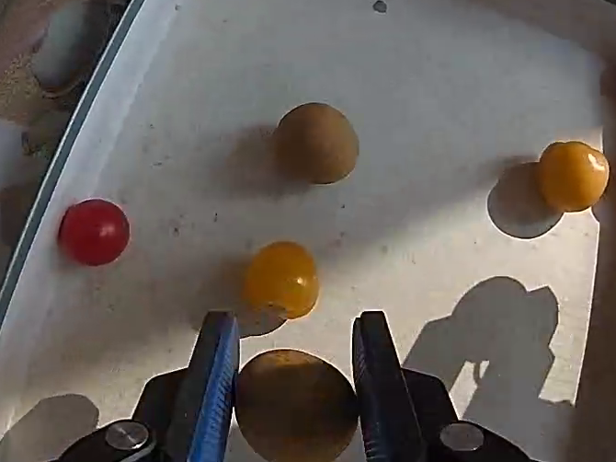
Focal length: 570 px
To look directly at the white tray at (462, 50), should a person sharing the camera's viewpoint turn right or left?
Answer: Right.
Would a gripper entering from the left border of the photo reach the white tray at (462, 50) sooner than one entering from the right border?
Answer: No.
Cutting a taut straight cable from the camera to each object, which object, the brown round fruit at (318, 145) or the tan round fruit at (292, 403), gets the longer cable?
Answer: The brown round fruit.
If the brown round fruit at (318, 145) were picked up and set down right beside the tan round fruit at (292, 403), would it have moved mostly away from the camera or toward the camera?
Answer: Toward the camera.
